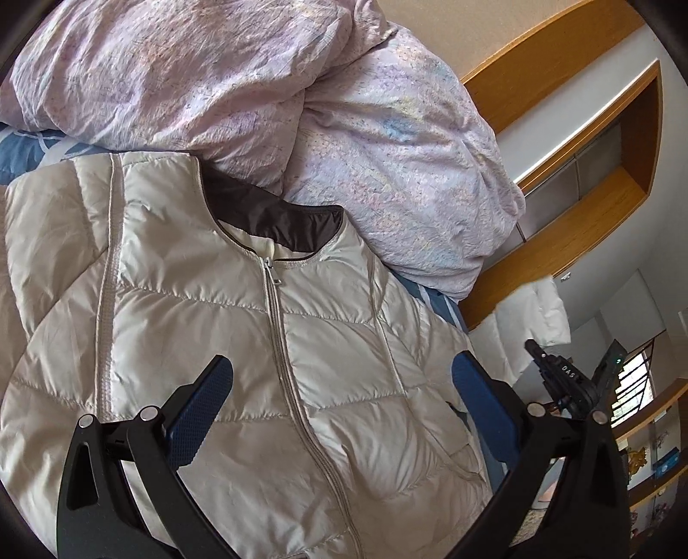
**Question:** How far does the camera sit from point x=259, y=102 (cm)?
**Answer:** The camera is 22.6 centimetres from point x=259, y=102.

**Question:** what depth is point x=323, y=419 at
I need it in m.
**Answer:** 0.195 metres, roughly.

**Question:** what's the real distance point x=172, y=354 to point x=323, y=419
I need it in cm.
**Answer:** Somewhere around 12.7 centimetres.

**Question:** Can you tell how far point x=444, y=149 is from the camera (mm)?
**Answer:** Depth: 346 millimetres.

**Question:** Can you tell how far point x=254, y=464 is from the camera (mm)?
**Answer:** Around 125 millimetres.

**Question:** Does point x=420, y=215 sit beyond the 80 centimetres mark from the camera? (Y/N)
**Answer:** N.

